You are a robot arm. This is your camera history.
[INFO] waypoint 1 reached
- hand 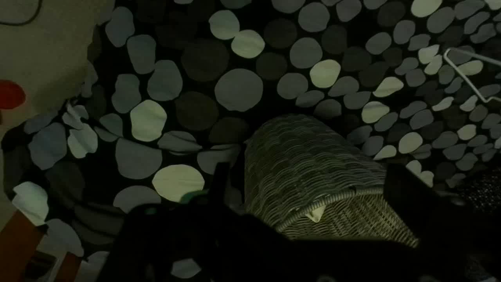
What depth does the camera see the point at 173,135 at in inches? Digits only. 21
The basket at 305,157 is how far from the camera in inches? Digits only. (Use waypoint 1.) 16
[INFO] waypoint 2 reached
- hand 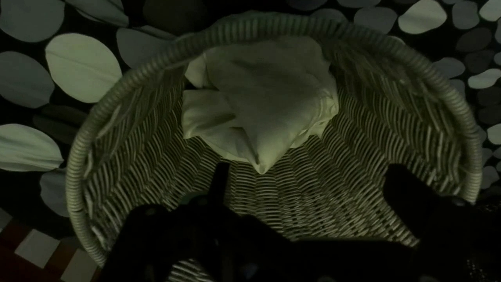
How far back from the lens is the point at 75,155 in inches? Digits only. 6
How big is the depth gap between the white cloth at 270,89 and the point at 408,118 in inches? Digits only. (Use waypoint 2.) 4
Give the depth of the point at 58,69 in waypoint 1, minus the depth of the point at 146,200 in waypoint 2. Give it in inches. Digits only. 32
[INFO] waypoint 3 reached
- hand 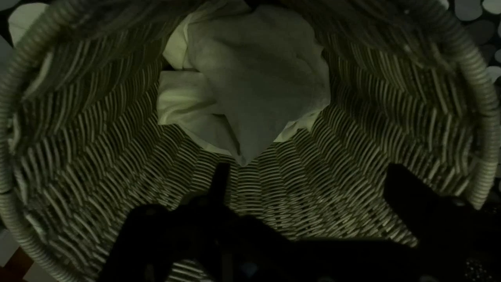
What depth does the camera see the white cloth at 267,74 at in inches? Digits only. 12
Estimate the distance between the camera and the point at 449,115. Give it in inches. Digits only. 6
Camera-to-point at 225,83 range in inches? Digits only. 11
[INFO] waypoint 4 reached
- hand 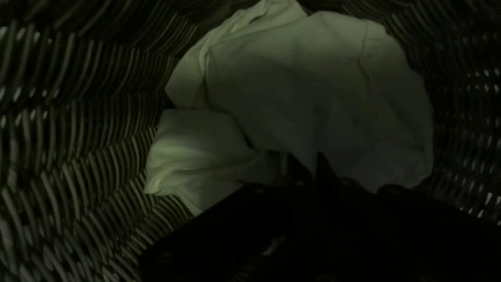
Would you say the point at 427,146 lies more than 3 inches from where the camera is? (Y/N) Y
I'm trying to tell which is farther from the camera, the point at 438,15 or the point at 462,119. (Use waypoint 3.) point at 462,119
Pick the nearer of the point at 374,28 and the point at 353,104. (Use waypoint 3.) point at 374,28
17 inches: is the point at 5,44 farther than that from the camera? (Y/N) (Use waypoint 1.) Y
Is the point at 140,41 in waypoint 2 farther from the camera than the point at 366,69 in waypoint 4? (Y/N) Y
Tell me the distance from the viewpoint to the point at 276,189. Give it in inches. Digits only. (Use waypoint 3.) 13
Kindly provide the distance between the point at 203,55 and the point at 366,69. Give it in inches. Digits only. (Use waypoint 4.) 4
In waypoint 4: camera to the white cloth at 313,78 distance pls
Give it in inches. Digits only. 7
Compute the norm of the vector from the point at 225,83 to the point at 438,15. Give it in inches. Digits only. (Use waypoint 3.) 8
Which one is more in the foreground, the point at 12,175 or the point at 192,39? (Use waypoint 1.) point at 192,39
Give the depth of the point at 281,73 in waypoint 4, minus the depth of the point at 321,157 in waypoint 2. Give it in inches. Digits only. -8
